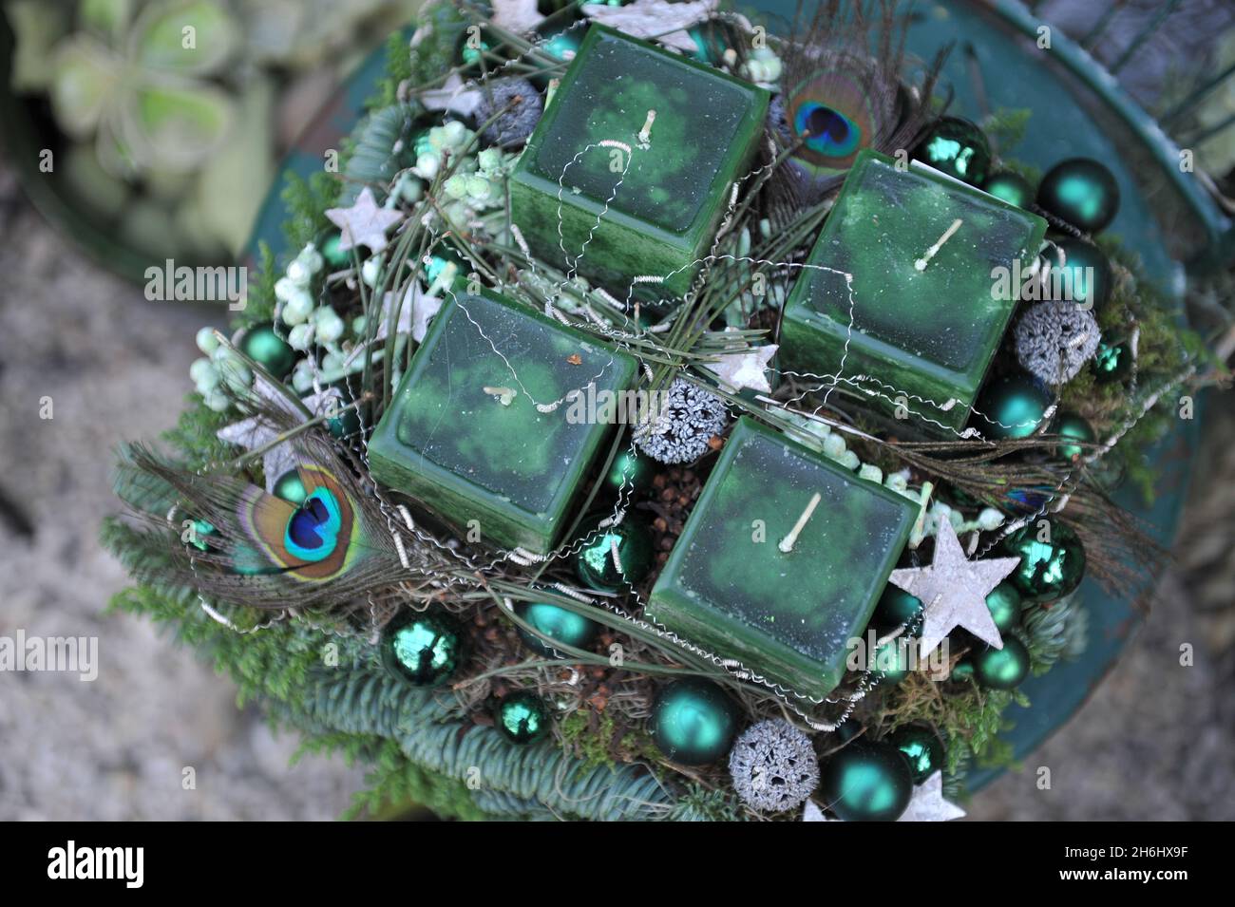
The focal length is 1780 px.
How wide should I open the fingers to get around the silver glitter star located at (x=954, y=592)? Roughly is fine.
approximately 43 millimeters
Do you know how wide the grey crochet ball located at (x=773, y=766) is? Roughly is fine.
approximately 31 millimeters
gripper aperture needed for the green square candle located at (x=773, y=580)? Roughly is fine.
approximately 68 millimeters
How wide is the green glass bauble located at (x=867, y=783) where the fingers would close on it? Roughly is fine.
approximately 33 millimeters
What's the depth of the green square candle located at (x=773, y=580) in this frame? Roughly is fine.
approximately 589 millimeters
